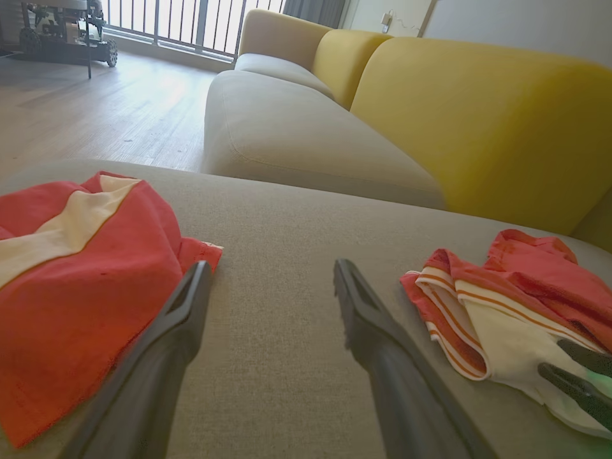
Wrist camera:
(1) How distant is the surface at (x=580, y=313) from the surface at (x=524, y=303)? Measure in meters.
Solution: 0.054 m
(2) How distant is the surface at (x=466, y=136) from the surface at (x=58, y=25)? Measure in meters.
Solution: 2.602 m
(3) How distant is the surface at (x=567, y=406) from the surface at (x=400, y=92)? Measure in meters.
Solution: 1.061 m
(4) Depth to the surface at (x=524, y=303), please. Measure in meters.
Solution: 0.274 m
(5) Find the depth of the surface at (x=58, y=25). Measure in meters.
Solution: 1.837 m
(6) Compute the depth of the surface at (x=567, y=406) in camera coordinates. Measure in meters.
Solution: 0.255 m
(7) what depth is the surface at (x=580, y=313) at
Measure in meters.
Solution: 0.282 m
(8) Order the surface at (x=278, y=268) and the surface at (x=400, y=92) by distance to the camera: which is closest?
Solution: the surface at (x=278, y=268)
